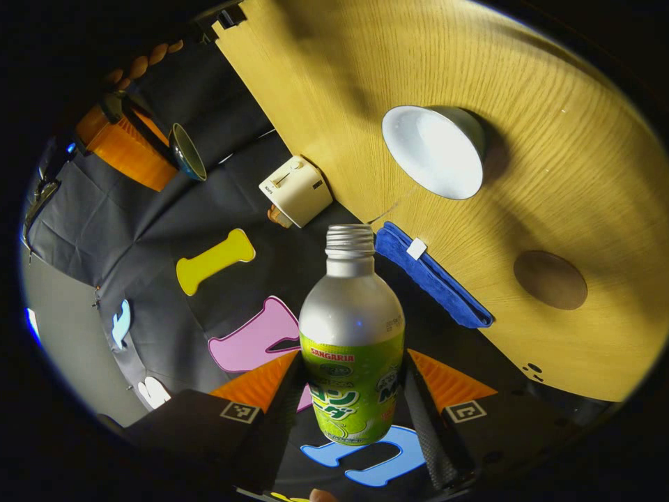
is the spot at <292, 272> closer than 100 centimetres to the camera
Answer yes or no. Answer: yes
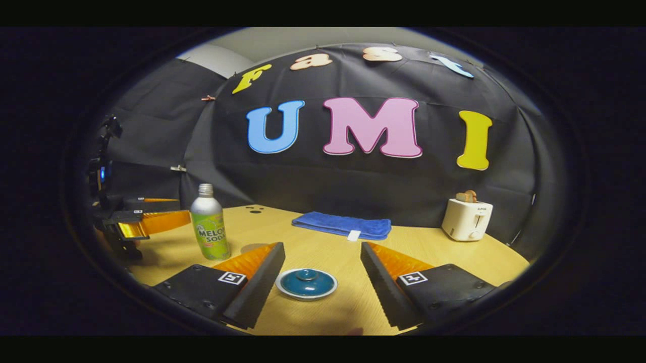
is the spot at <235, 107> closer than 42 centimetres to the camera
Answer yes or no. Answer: no
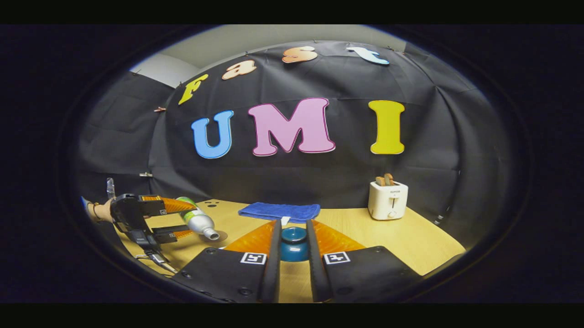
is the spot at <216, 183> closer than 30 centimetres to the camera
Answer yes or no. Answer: no
